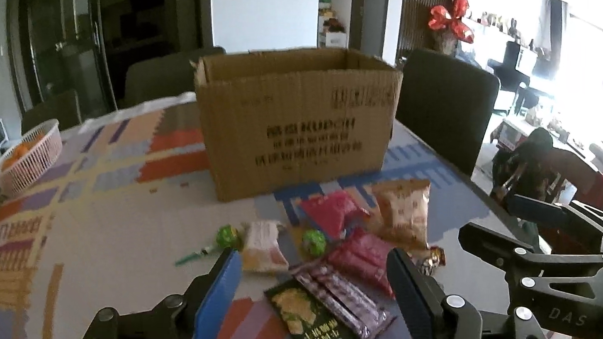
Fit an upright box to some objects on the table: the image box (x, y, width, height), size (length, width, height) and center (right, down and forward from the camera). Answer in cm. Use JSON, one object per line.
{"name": "green lollipop", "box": [302, 229, 25, 28], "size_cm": [2.2, 1.9, 2.3], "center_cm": [1.2, 7.6, 24.1]}
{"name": "brown snack bag", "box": [371, 179, 59, 72], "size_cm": [6.5, 6.4, 5.0], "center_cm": [10.4, 4.9, 25.5]}
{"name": "pink snack packet", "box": [300, 190, 70, 51], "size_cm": [5.9, 5.4, 3.2], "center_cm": [3.5, 4.7, 27.3]}

